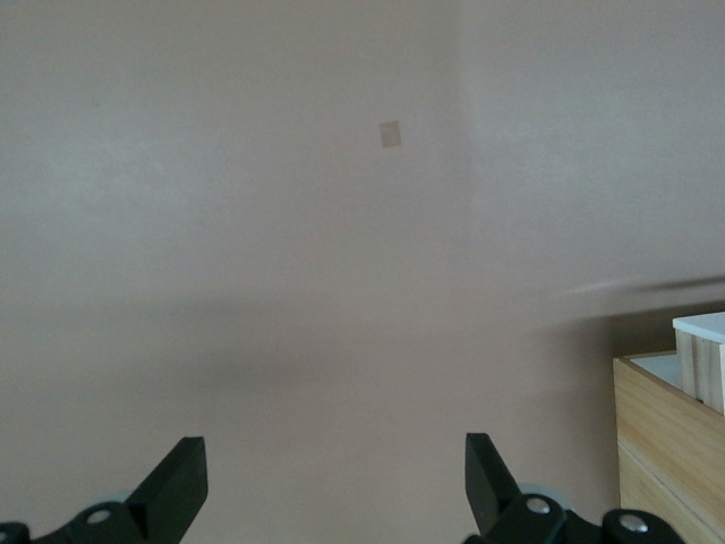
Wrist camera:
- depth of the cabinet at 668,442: 45.8 cm
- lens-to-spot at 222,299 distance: 57.5 cm
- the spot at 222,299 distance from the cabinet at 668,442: 54.0 cm
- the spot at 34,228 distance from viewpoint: 57.3 cm
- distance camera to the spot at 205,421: 59.9 cm
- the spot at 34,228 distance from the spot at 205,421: 34.0 cm
